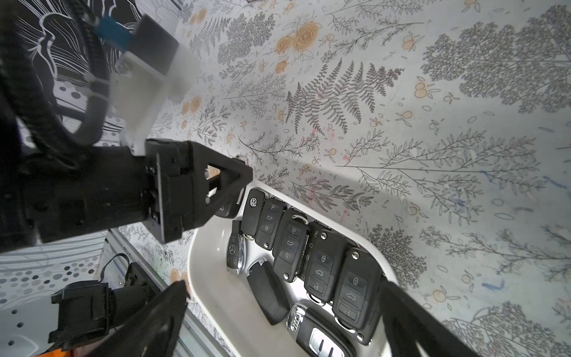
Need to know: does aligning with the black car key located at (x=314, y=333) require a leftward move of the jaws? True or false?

false

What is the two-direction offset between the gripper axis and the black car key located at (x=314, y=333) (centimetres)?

You'd move 3.4cm to the right and 15.2cm down.

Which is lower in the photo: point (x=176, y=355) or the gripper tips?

Point (x=176, y=355) is lower in the photo.

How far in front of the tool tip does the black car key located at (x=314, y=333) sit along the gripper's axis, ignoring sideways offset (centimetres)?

That'd be 6.3cm.

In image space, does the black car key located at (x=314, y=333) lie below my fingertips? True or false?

True.

